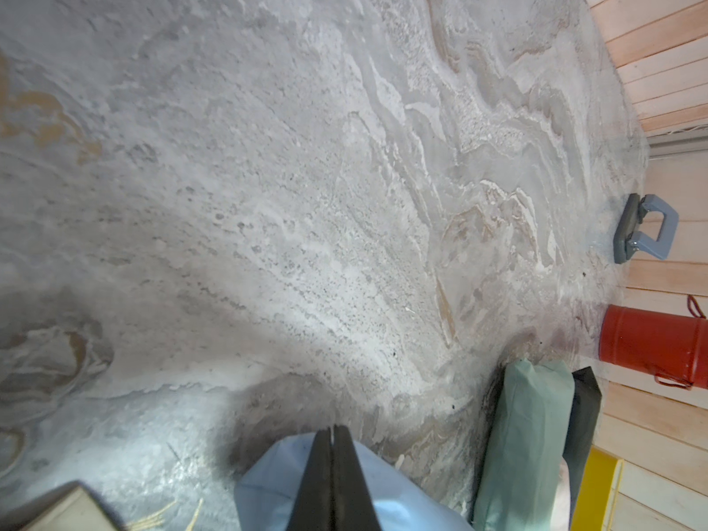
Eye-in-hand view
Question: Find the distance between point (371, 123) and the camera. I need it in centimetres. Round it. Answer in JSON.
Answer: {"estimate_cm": 15}

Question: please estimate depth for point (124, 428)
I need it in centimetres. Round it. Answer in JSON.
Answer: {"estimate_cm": 9}

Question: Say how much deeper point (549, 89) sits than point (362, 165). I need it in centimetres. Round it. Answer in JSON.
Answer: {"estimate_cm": 13}

